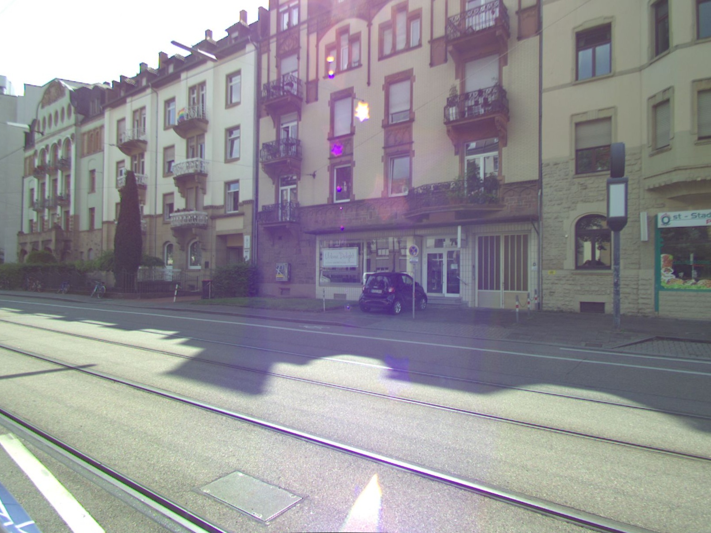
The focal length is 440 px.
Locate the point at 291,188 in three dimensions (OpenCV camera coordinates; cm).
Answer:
(-374, -441, 2582)

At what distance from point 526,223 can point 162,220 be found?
2657 cm

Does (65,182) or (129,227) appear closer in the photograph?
(129,227)

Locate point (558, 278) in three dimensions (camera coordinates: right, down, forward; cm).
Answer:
(774, 45, 1720)

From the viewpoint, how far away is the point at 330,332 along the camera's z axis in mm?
12948

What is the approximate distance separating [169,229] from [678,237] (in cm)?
3059

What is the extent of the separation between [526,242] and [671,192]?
495cm

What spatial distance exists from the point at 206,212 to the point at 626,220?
2468 cm

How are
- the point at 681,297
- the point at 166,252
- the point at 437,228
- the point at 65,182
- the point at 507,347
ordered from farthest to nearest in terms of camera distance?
the point at 65,182 > the point at 166,252 > the point at 437,228 > the point at 681,297 > the point at 507,347

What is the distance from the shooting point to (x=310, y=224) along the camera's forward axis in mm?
24617

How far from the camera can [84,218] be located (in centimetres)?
4081

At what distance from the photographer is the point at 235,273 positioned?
25.1 m

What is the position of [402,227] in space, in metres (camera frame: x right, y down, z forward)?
(2.11, -1.71, 20.15)

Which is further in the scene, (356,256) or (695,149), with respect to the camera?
(356,256)

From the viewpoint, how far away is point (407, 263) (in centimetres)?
2552

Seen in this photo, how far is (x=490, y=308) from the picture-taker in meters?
19.0

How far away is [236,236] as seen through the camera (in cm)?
2791

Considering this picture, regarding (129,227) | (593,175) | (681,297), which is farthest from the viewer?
(129,227)

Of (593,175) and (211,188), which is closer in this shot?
(593,175)

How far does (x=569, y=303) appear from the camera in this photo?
55.8ft

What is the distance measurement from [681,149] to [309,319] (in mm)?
13297

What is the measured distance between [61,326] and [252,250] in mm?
14899

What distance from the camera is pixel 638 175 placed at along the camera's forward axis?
52.0ft
